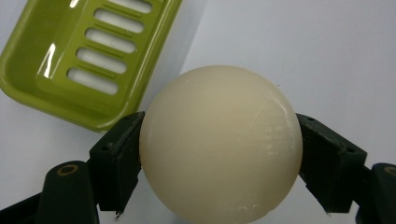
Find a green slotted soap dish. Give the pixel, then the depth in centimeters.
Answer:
[88,61], 15.7 centimeters

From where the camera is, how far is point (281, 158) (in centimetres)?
7.5

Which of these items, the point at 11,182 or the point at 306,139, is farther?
the point at 11,182

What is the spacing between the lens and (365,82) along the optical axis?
6.42 inches

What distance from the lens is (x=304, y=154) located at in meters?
0.083

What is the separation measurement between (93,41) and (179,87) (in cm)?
11.6

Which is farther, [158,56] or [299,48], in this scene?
[299,48]

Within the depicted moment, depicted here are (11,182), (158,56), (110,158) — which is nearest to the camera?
(110,158)

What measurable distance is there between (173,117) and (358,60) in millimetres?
172

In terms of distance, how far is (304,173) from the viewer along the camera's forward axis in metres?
0.084

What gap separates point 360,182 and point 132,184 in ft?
0.262

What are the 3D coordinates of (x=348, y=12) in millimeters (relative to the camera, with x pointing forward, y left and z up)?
(169, -127, 84)

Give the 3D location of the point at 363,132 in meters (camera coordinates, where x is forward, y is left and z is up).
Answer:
(0.159, -0.131, -0.016)

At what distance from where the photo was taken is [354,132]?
15.9 centimetres

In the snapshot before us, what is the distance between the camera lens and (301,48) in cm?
16.6

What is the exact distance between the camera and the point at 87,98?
0.153m

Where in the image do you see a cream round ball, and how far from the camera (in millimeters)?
(220,145), 75 millimeters

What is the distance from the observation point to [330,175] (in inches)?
2.77

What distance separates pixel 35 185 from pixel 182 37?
0.533ft
